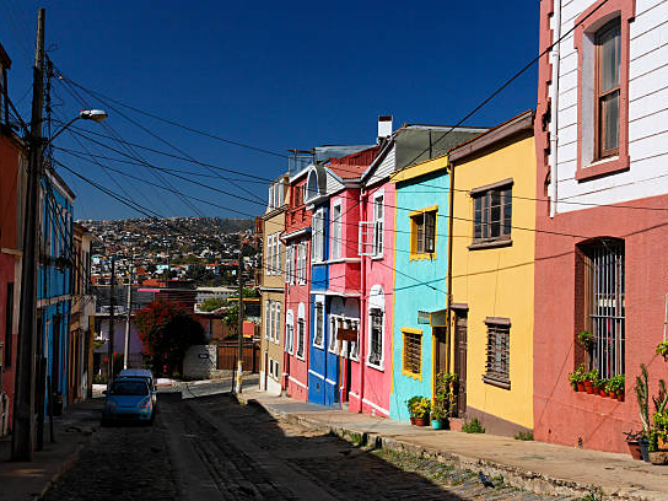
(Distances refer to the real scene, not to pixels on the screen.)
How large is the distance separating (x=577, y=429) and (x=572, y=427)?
0.50 ft

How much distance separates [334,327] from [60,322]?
983cm

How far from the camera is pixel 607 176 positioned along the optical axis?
10687 millimetres

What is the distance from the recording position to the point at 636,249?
32.6 ft

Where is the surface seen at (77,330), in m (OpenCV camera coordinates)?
(-11.35, 3.56, 31.73)

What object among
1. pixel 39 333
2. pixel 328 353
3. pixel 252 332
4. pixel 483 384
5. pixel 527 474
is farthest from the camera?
pixel 252 332

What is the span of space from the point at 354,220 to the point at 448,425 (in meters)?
9.33

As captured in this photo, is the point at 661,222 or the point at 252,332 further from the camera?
the point at 252,332

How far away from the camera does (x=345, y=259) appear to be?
23.7 metres

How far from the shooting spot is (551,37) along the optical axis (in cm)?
1230

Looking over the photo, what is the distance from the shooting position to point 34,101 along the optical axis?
12.5m

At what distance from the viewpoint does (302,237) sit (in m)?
30.6

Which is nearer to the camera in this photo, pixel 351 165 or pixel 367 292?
pixel 367 292

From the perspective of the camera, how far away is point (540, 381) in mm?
12358

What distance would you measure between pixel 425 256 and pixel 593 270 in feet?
23.2

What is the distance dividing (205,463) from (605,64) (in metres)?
10.0

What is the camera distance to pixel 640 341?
9.82 meters

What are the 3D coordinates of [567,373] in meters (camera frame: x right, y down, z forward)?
(3.72, 1.96, 11.53)

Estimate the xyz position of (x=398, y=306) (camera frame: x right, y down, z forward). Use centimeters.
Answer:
(177, 154, 1985)

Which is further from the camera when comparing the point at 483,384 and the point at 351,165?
the point at 351,165

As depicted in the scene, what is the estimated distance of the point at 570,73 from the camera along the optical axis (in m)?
11.8

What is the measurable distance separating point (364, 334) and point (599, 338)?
12.1 metres

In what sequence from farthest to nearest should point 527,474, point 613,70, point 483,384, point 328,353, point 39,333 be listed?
point 328,353 → point 39,333 → point 483,384 → point 613,70 → point 527,474
